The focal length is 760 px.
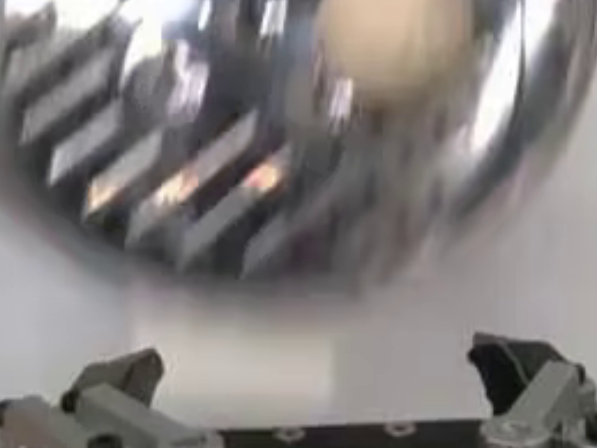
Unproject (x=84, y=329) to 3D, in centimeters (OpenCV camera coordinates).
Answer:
(-13.7, 6.6, 48.4)

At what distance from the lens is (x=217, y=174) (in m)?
0.36

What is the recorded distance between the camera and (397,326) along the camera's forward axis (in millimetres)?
514

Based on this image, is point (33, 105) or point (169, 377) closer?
point (169, 377)

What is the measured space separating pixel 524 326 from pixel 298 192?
23.8cm

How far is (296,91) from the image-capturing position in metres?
0.37

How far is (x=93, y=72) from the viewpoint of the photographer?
0.36m

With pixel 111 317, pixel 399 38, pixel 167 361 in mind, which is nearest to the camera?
pixel 167 361

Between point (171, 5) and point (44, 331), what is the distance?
0.750 feet

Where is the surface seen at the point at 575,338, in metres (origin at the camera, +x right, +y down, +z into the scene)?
(0.189, 0.077, 0.529)

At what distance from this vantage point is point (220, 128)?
36.5 centimetres

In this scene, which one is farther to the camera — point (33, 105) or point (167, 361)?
point (33, 105)

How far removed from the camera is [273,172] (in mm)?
365

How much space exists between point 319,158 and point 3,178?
0.479 ft

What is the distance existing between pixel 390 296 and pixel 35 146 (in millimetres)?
263

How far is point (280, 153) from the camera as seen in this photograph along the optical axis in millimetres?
367

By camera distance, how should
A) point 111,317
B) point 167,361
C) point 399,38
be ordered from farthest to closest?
1. point 111,317
2. point 399,38
3. point 167,361

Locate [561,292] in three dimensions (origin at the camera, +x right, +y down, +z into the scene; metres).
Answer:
(0.181, 0.046, 0.534)

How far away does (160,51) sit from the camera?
368 millimetres

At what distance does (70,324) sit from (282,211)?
197 millimetres

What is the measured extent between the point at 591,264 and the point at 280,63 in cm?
29.1

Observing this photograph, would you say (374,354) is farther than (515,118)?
Yes

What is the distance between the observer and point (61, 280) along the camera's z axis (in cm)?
48.7
